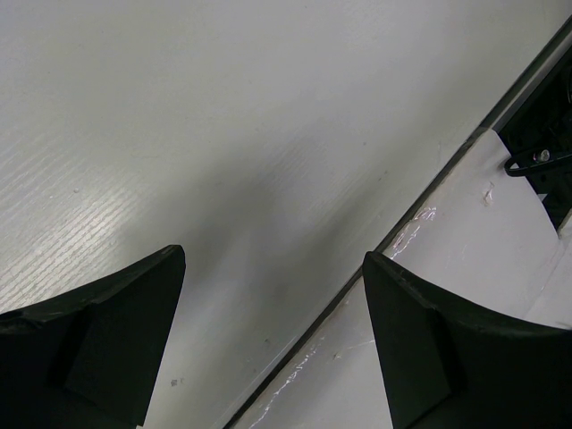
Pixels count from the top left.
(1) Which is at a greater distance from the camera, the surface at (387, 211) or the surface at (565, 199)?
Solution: The surface at (565, 199) is more distant.
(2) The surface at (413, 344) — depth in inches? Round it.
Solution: Looks like 4 inches.
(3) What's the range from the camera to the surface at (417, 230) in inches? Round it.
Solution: It's roughly 10 inches from the lens.
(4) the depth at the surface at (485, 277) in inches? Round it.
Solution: Estimated at 11 inches.
